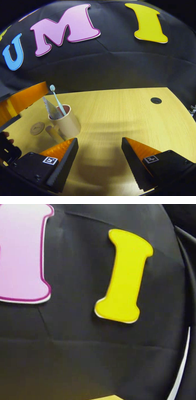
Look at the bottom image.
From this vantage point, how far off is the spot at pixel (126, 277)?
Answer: Roughly 552 mm.
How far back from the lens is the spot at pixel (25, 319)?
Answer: Roughly 380 mm.
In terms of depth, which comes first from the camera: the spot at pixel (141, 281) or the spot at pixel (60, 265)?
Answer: The spot at pixel (60, 265).
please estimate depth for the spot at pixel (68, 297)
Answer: Roughly 442 mm.
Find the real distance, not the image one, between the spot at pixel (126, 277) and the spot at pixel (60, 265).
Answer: Roughly 213 mm.
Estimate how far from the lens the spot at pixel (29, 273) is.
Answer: Roughly 381 mm.
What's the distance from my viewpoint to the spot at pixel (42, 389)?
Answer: Roughly 410 mm.
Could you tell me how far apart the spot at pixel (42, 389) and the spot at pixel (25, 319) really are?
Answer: Roughly 215 mm.
